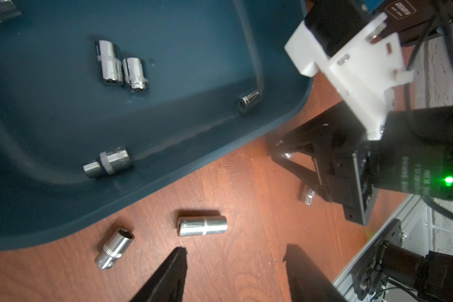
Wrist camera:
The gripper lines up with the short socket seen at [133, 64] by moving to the left.
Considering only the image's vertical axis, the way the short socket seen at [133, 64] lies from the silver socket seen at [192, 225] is up.
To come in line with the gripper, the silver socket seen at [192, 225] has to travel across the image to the right.
